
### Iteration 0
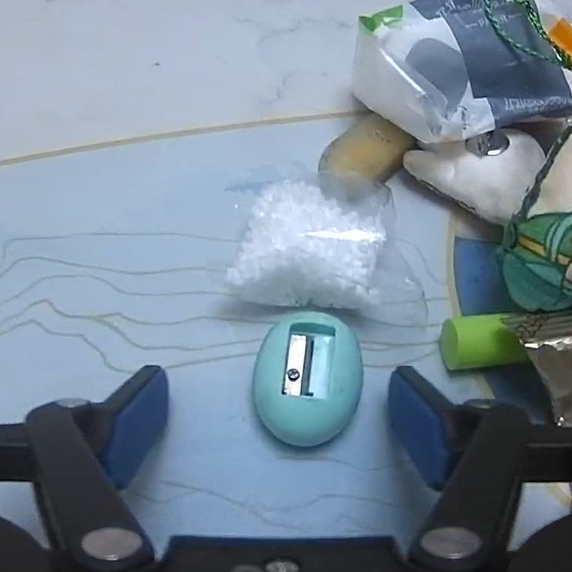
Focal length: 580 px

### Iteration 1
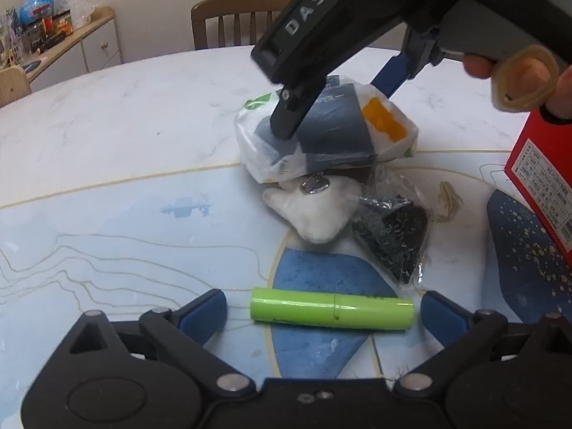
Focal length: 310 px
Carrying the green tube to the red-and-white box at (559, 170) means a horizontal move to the right in the frame.
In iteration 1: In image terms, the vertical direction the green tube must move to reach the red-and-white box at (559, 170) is up.
